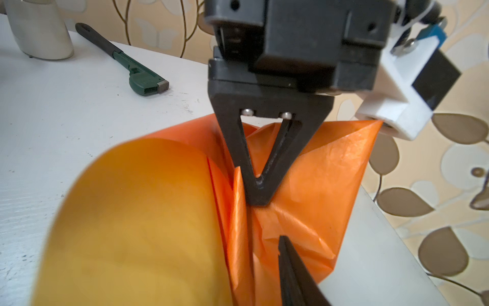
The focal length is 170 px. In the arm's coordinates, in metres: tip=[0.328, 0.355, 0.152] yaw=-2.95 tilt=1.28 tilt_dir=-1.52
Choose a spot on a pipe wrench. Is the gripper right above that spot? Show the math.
Pipe wrench: at (124, 62)
Going straight down, the gripper lands at: (244, 249)
Offset right in the picture ≈ -0.213 m
Offset up in the picture ≈ 0.327 m
Picture right, in the arm's axes = (cos(yaw), sin(yaw)) = (cos(-2.95), sin(-2.95)) = (-0.982, -0.190)
Picture up, in the arm's axes = (-sin(yaw), cos(yaw)) = (0.190, -0.982)
Move = offset right × picture right + offset up × picture up = -0.213 × (-0.982, -0.190) + 0.327 × (0.190, -0.982) = (0.271, -0.281) m
Target = tip + move = (0.328, 0.355) + (0.271, -0.281) = (0.599, 0.074) m
Length of the move = √(0.271² + (-0.281)²) = 0.390 m
Lined up (within 0.02 m)? 0.390 ≥ 0.02, so no
